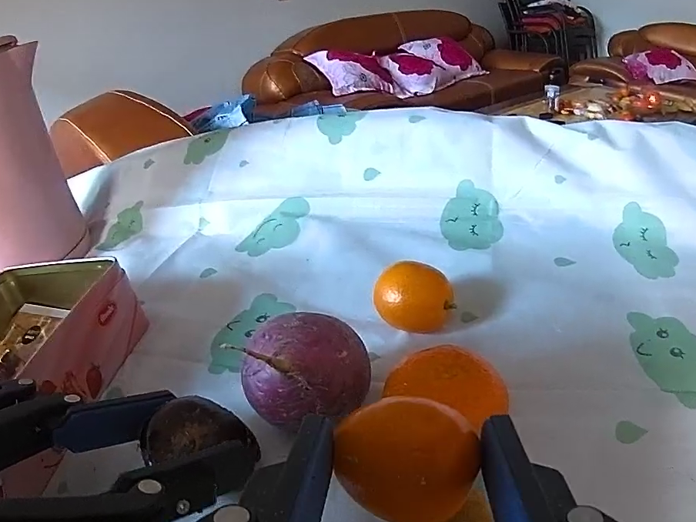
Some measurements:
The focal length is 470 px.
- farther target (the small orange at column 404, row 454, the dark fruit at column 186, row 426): the dark fruit
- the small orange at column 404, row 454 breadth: 3.7 cm
